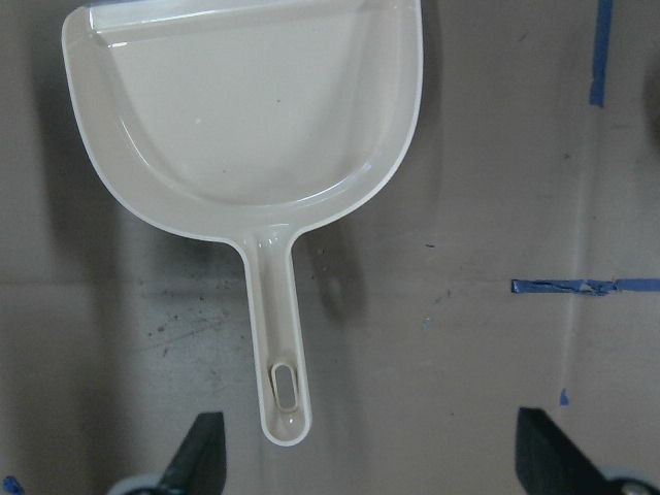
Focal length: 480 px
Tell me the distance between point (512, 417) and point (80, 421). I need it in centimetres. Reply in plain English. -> The distance of point (512, 417) from point (80, 421) is about 35.7 centimetres.
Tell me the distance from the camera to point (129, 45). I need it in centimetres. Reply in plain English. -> In this image, the depth of point (129, 45) is roughly 33.6 centimetres.
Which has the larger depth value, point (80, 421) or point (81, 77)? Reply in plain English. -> Between point (80, 421) and point (81, 77), the one lying at greater depth is point (80, 421).
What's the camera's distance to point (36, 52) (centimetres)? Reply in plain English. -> The distance from the camera to point (36, 52) is 33.8 centimetres.
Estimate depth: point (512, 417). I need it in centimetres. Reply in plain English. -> The camera sees point (512, 417) at a depth of 39.4 centimetres.
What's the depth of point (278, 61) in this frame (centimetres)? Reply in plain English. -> The depth at point (278, 61) is 33.7 centimetres.
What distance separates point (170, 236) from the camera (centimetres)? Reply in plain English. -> Point (170, 236) is at a depth of 36.5 centimetres.
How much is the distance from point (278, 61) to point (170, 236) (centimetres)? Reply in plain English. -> The Euclidean distance from point (278, 61) to point (170, 236) measures 15.2 centimetres.
